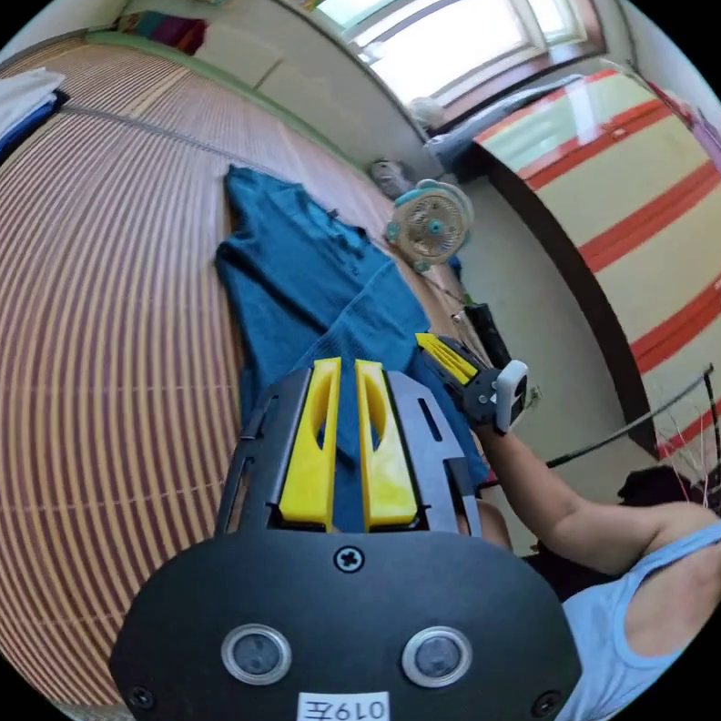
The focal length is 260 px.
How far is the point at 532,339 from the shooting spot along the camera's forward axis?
152.9 centimetres

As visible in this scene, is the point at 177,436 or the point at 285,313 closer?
the point at 177,436

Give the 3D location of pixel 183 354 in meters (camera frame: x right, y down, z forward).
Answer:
(-0.157, -0.006, 0.195)

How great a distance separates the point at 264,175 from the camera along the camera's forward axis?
421 millimetres

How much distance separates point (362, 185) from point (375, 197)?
9.3 cm

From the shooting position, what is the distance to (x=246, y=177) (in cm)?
35.2

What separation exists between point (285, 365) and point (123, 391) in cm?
16.8

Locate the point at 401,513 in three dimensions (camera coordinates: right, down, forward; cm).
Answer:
(1.2, 4.1, 6.2)

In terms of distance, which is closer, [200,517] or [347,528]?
[200,517]

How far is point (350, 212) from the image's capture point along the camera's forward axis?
773 mm

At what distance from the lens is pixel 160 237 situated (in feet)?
0.70

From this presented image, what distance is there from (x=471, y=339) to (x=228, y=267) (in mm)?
1003

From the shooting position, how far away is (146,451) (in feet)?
0.47

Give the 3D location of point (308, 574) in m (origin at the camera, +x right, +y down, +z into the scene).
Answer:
(-0.010, 0.045, 0.042)

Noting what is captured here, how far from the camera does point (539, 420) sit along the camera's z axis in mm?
1495

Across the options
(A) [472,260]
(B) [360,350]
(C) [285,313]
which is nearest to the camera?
(C) [285,313]

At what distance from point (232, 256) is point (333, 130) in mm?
1632

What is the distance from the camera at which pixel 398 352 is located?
1.725 ft

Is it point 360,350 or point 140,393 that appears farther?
point 360,350

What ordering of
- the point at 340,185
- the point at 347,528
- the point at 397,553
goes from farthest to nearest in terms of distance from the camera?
the point at 340,185 > the point at 347,528 > the point at 397,553

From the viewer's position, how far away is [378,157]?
149.8 cm

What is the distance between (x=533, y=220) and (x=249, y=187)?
66.75 inches

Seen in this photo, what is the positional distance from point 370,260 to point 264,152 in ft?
1.36
